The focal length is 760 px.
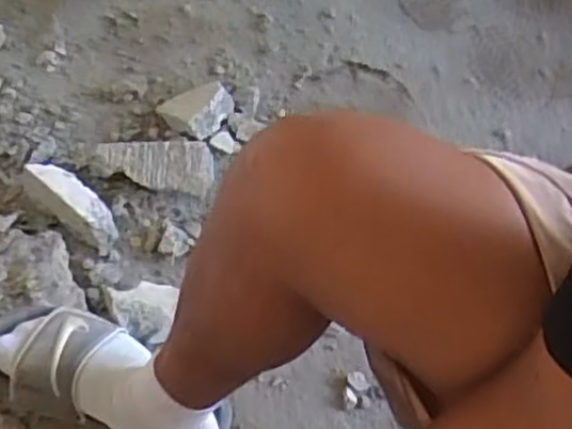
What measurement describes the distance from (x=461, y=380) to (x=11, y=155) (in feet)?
2.265

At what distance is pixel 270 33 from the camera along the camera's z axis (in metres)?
1.047

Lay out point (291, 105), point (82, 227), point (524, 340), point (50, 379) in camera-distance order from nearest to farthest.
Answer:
point (524, 340) → point (50, 379) → point (82, 227) → point (291, 105)

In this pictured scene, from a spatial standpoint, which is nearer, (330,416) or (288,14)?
(330,416)

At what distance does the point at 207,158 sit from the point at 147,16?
26.4cm

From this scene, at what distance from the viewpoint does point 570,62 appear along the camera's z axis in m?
1.005

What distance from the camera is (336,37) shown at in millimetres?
1045

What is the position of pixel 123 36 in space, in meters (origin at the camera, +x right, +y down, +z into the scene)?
(-0.222, -0.243, 1.050)

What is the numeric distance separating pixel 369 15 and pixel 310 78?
0.136 meters

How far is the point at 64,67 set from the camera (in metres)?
1.019

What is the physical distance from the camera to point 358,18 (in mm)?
1055

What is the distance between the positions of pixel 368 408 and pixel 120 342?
265 millimetres

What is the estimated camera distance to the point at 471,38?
104.3cm

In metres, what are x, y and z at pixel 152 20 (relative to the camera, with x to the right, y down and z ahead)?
(-0.184, -0.267, 1.058)

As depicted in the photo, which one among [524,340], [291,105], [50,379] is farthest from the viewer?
[291,105]

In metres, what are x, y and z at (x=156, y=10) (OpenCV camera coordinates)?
(-0.180, -0.284, 1.066)

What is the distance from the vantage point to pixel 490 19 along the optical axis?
1.062m

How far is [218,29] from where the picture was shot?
1.044m

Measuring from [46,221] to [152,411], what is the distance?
30.2 cm

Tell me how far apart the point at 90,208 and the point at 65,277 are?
89 mm

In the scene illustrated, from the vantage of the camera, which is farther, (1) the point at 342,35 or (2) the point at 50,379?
(1) the point at 342,35

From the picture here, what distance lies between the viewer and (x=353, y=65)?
3.359 ft

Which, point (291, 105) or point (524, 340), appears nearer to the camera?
point (524, 340)
